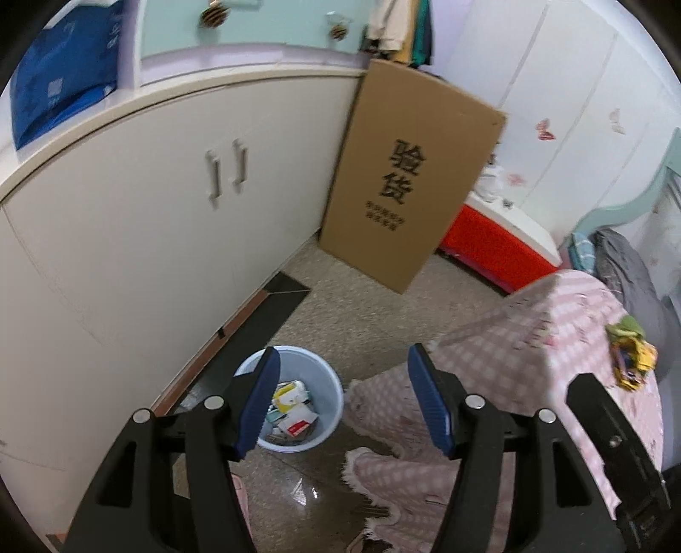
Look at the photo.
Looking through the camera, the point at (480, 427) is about 6.1cm away.
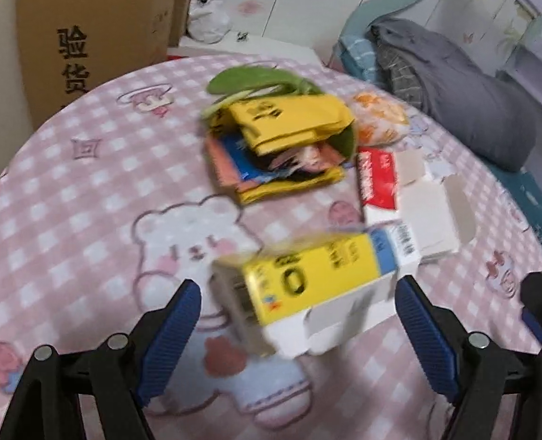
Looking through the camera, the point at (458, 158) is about 31.0cm away.
